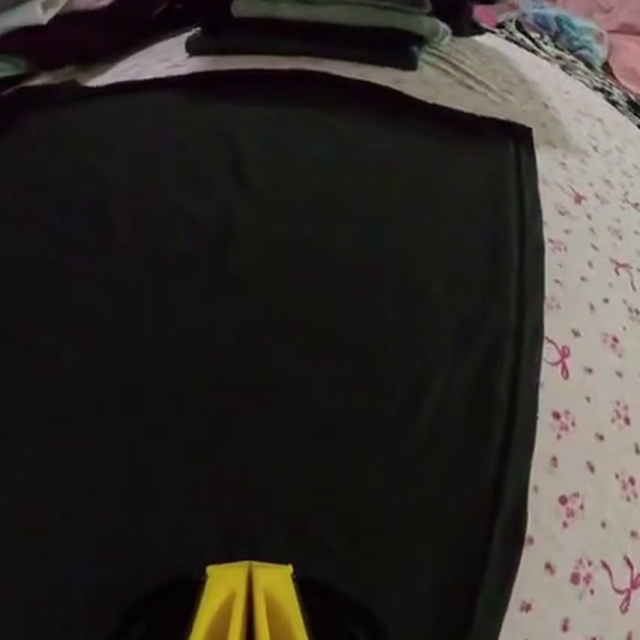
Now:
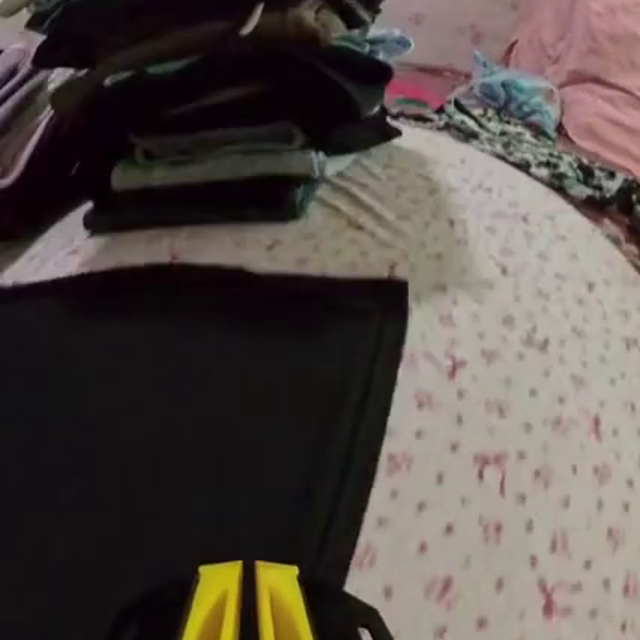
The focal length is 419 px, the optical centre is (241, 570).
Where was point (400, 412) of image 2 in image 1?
[547, 213]
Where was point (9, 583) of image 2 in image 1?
[175, 287]
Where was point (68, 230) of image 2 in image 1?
[162, 53]
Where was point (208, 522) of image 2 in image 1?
[412, 246]
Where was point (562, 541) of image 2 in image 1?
out of view
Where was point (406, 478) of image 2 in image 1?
[566, 256]
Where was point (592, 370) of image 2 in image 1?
out of view
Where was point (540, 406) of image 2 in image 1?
out of view
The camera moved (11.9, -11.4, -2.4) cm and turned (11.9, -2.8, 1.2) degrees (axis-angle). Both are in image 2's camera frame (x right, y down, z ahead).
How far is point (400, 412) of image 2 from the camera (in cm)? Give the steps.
Same point in image 1: (547, 213)
Lens distortion: too large to triangulate
Depth ≈ 23.7 cm
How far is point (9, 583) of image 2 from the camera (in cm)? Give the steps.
Same point in image 1: (175, 287)
Lens distortion: too large to triangulate
Depth ≈ 24.3 cm
